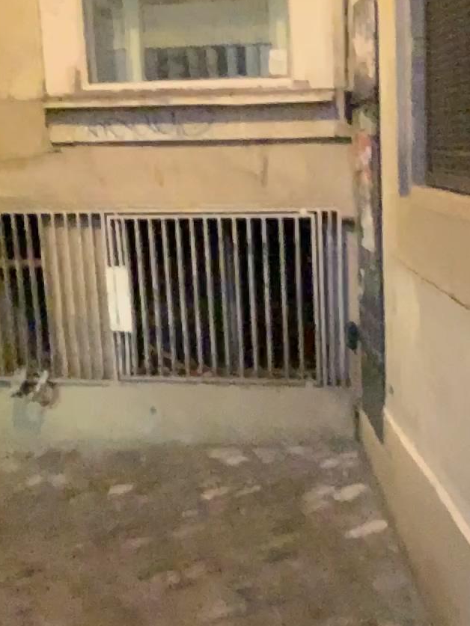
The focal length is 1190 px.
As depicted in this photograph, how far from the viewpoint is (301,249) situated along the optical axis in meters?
4.10

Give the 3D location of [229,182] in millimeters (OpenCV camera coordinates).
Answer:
(-16, -439, 4107)

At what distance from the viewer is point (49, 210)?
14.4 ft

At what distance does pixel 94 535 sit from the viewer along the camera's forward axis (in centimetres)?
339

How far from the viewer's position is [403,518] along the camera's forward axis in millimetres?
2789

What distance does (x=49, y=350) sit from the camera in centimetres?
450

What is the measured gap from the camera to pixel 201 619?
9.01 ft

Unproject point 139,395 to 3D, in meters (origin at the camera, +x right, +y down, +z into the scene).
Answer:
(-0.35, 0.30, 4.41)

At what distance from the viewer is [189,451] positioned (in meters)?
4.11

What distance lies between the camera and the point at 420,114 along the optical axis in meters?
2.73

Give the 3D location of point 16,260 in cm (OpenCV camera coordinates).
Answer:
(-79, -18, 448)

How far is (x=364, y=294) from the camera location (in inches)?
140
